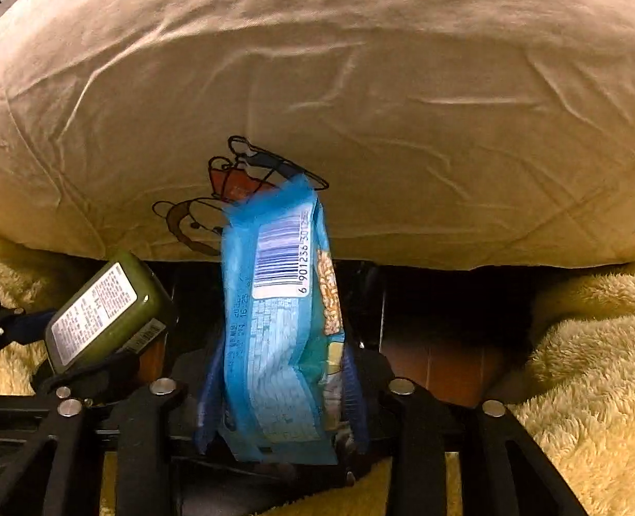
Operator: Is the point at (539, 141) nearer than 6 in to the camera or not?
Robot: Yes
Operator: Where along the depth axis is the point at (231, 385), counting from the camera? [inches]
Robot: 3.3 in
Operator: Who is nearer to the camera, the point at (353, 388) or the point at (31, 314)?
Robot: The point at (353, 388)
